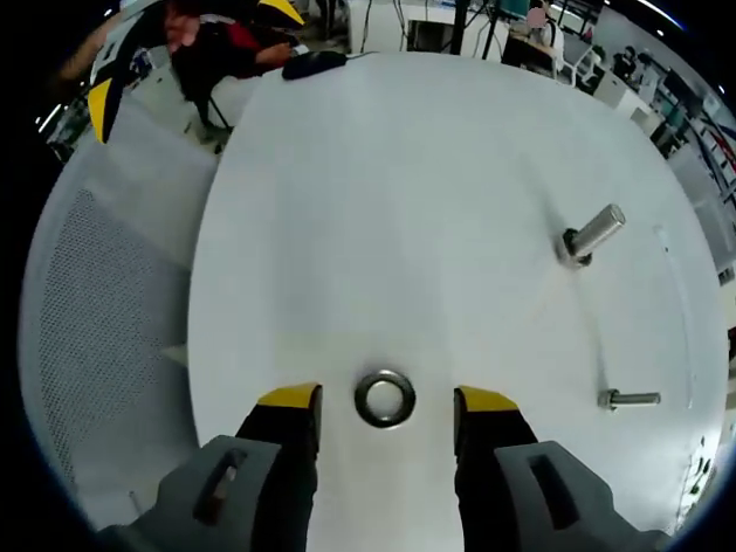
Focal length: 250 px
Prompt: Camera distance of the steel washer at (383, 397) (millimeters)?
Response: 127 millimeters

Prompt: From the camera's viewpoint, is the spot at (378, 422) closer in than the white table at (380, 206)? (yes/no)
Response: Yes

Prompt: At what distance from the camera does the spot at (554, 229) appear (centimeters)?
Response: 16.3 centimeters

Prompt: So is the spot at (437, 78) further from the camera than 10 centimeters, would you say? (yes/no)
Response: Yes

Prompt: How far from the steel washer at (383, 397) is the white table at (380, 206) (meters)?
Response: 0.127 meters

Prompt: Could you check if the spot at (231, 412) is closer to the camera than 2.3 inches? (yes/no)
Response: No

